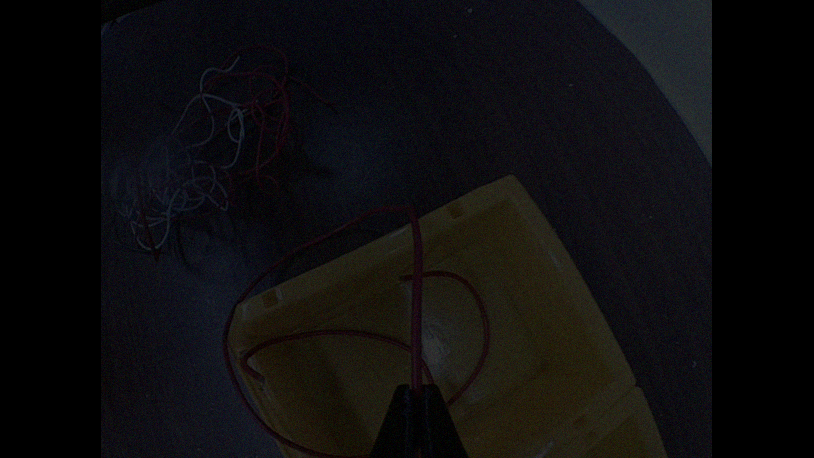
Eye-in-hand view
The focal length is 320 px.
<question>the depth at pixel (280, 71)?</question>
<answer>0.265 meters</answer>
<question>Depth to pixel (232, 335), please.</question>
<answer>0.145 meters</answer>
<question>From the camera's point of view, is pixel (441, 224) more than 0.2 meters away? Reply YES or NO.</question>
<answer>NO</answer>
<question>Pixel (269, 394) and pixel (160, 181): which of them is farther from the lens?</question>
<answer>pixel (160, 181)</answer>
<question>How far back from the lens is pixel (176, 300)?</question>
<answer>0.197 meters</answer>
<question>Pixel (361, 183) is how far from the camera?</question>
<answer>0.228 meters</answer>
